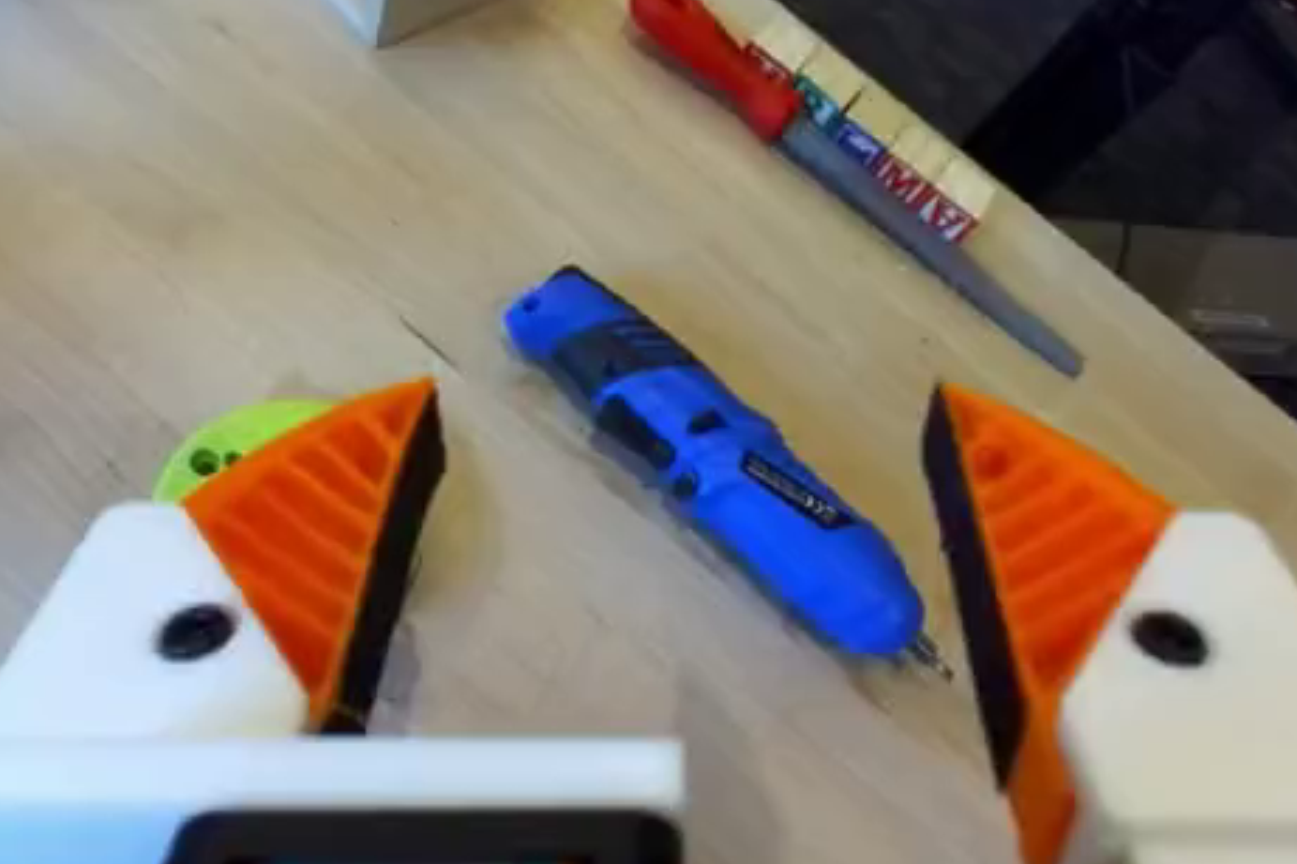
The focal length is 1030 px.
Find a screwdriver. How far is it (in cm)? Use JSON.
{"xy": [713, 451], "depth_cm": 39.9}
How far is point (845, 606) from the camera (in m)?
0.389
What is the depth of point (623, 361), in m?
0.408
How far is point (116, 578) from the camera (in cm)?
12.3
